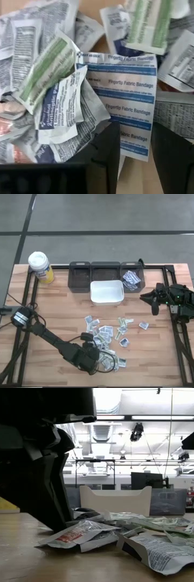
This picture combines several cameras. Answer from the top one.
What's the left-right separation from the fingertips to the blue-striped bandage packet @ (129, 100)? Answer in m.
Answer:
About 0.005 meters left, I think.
